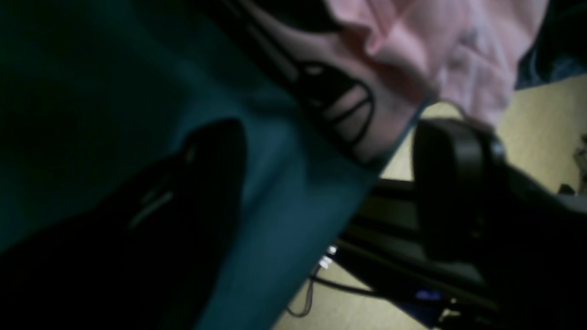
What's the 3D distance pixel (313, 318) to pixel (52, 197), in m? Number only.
1.000
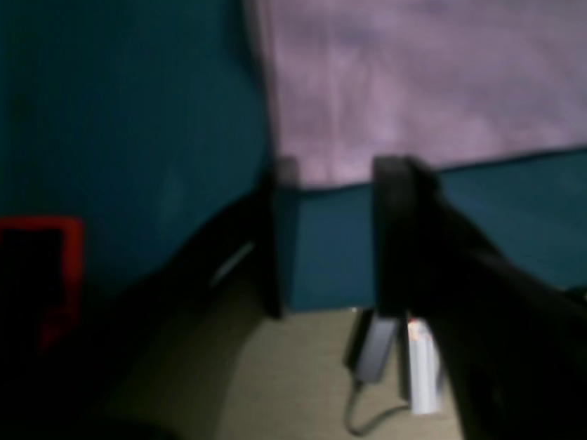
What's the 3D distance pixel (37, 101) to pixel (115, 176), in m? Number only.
0.044
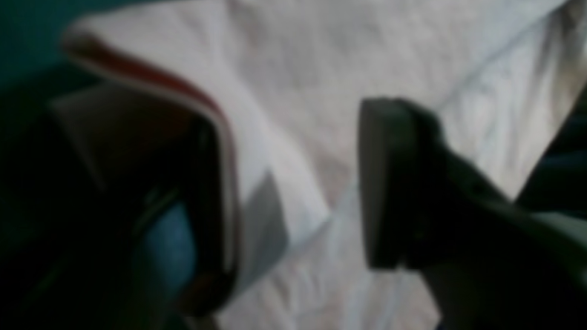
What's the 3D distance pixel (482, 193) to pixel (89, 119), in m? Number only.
0.101
